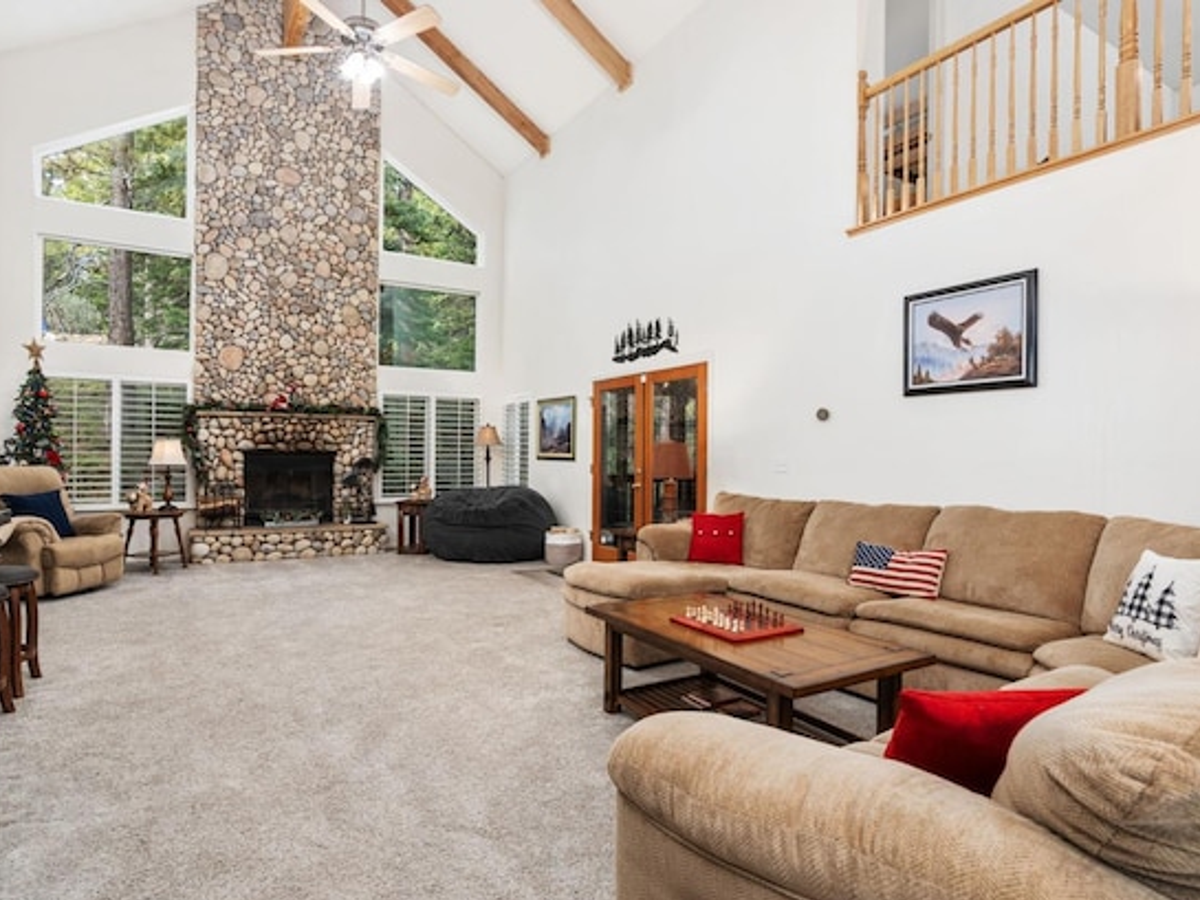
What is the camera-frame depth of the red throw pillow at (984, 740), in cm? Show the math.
Opposite edges: (901, 691), (1086, 690)
Real size parallel to the image plane ~ 29.4 cm
Size in pixels = sqrt((1086 - 901)**2 + (691 - 690)**2) = 185 px
Focal length ~ 710 px
Distance from the camera = focal length * real size / size in pixels = 710 * 29.4 / 185 = 112.8 cm
